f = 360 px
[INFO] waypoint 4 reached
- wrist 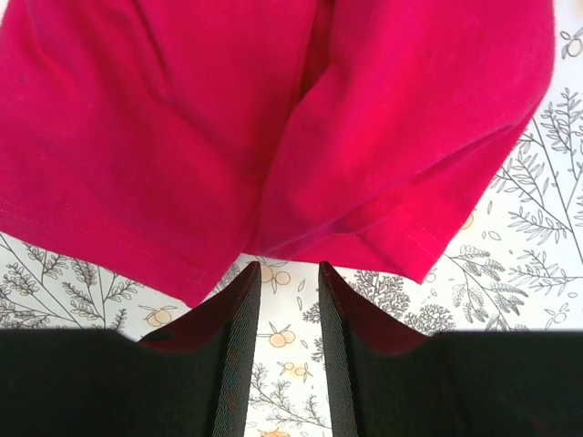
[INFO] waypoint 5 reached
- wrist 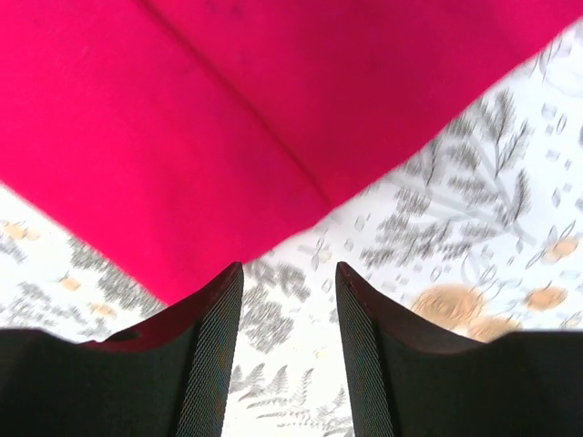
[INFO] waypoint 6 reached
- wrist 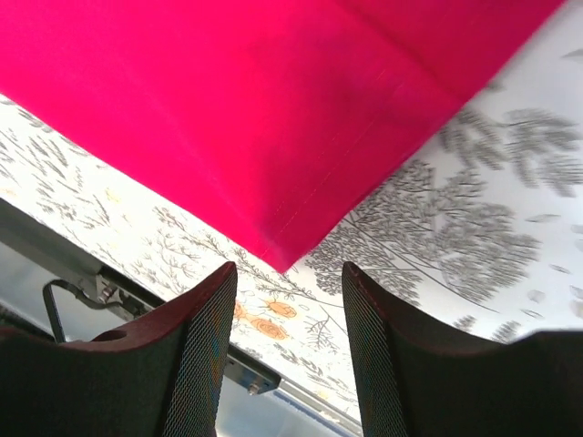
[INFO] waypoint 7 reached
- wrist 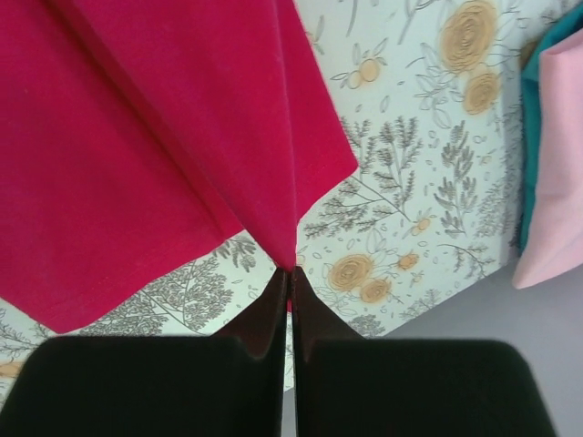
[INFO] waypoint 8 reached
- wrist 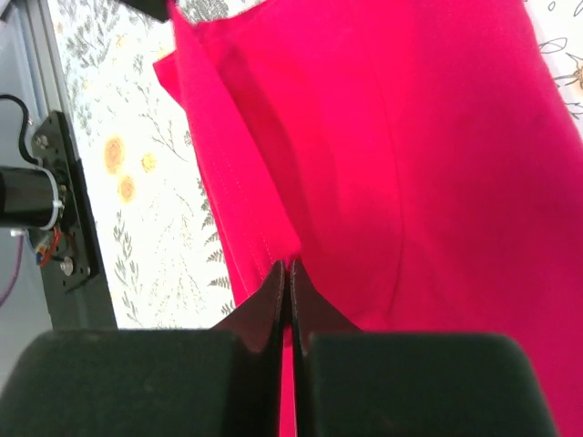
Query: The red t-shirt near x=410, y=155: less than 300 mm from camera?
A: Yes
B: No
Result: A
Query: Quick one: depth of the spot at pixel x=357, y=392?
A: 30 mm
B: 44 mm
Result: A
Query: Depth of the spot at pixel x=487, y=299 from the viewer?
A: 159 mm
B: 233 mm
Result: A
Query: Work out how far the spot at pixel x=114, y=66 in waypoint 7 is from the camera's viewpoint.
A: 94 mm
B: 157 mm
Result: B
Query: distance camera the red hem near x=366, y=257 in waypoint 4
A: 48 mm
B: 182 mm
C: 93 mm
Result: B
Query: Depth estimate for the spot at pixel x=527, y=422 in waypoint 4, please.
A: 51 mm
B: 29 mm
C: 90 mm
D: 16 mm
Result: B
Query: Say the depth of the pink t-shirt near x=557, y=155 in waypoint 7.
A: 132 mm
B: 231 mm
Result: B
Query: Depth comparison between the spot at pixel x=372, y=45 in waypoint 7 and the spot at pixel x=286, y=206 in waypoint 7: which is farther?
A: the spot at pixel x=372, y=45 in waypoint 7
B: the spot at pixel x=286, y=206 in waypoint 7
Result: A
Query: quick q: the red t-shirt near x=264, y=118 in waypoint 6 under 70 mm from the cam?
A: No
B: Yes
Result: A
